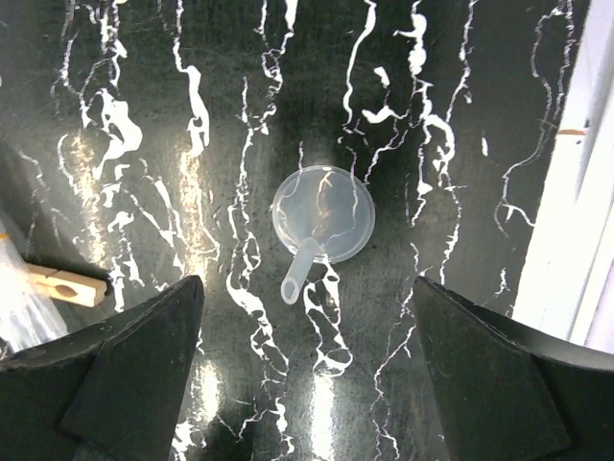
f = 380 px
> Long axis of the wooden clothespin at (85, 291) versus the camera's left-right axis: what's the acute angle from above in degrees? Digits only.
9
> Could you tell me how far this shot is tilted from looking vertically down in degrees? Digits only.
21
